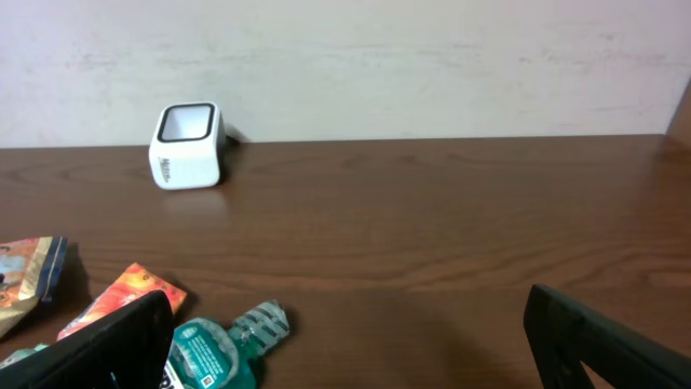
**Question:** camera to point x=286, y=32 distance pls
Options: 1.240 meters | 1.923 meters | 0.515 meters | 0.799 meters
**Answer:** 0.515 meters

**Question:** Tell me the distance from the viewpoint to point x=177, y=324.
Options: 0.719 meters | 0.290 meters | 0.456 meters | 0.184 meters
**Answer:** 0.290 meters

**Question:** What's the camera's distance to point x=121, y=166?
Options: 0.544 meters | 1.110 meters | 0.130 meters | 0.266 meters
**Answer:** 0.544 meters

